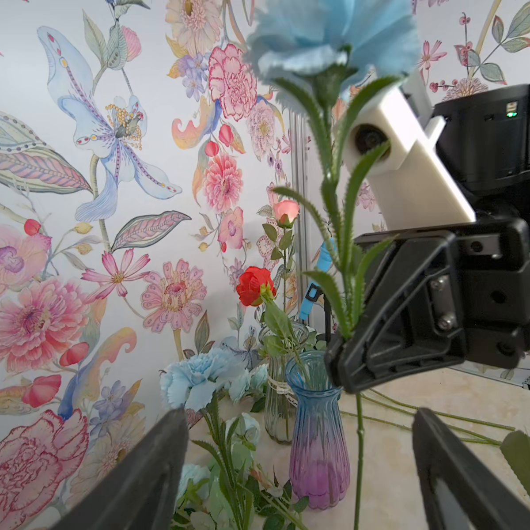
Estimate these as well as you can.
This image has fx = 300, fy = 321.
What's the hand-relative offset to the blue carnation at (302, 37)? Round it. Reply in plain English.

0 inches to the right, 4 inches up and 3 inches forward, relative to the hand.

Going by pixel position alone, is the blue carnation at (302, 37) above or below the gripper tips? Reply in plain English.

The blue carnation at (302, 37) appears above the gripper tips in the 2D image.

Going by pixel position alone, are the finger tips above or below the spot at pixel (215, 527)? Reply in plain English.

The finger tips appear above the spot at pixel (215, 527) in the photo.

